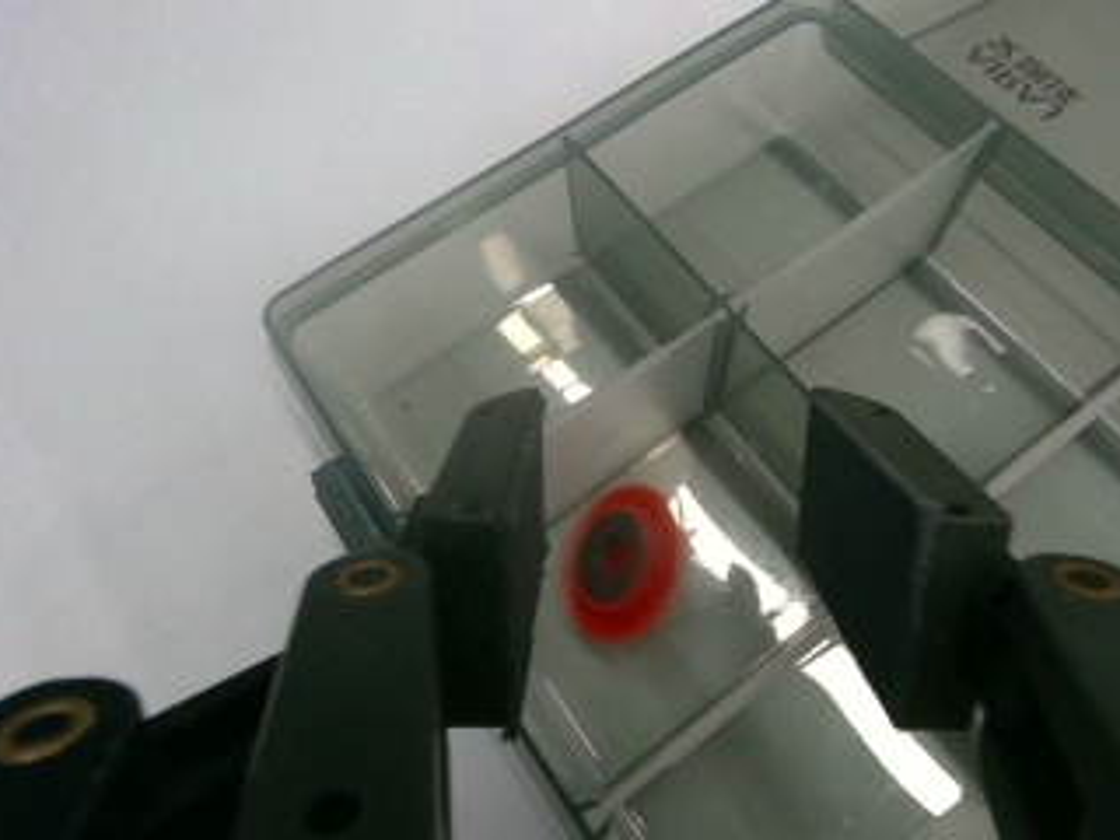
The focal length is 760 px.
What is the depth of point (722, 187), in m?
0.185
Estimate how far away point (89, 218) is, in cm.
19.1
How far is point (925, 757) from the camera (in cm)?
13.4
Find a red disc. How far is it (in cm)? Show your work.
Location: (624, 565)
Opposite edges: (608, 643), (639, 485)
Size in pixels = sqrt((639 - 608)^2 + (643 - 485)^2) = 161 px
Actual size ≈ 3.0 cm
Depth = focal length * actual size / size in pixels = 760 * 3.0 / 161 = 14.2 cm
